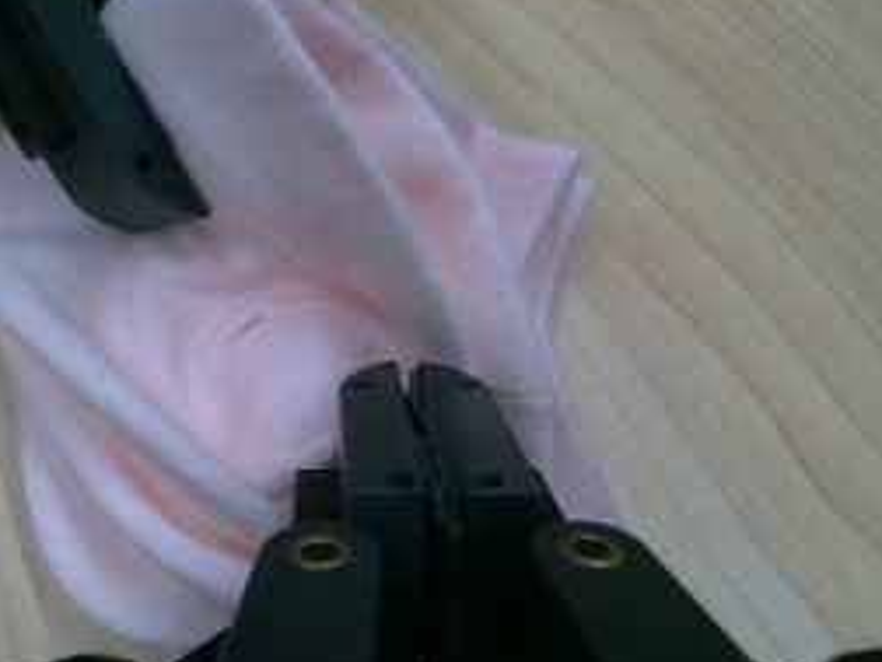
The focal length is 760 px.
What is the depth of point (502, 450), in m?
0.07
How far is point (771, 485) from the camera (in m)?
0.12
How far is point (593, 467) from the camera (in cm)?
12.0
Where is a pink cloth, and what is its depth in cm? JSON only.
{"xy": [376, 250], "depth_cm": 9.6}
